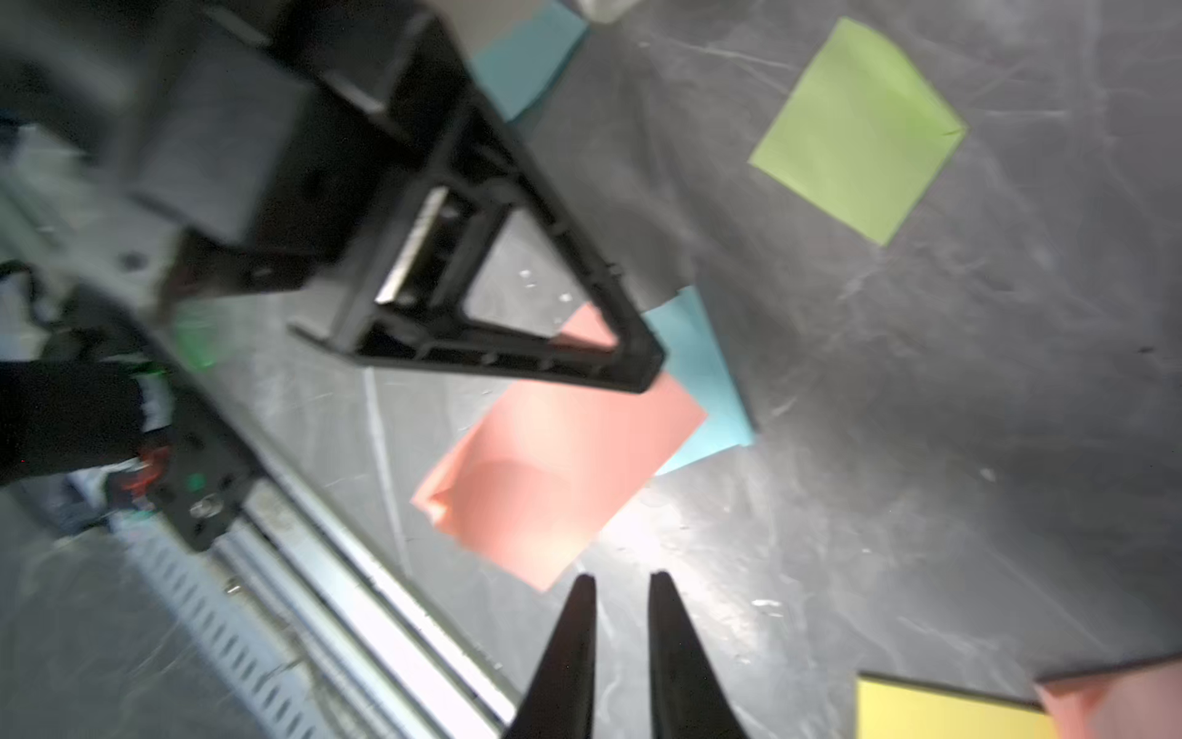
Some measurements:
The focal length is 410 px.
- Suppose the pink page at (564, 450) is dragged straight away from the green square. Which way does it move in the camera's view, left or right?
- left
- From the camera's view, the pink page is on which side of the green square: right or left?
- left
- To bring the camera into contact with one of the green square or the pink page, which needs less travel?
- the pink page
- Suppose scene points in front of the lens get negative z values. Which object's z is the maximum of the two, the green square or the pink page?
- the pink page
